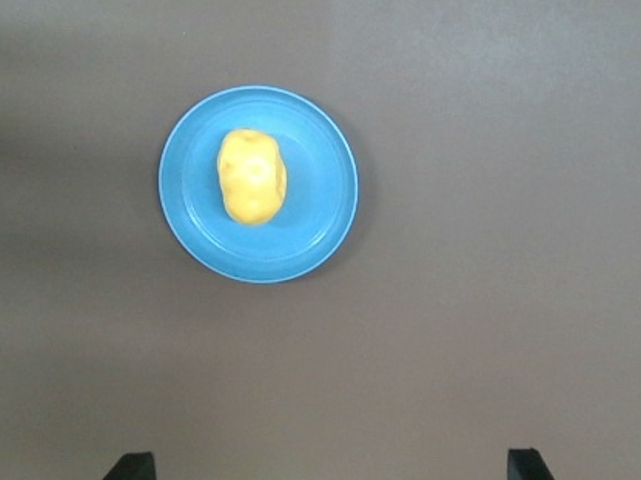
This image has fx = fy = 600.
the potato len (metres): 0.090
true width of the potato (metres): 0.063
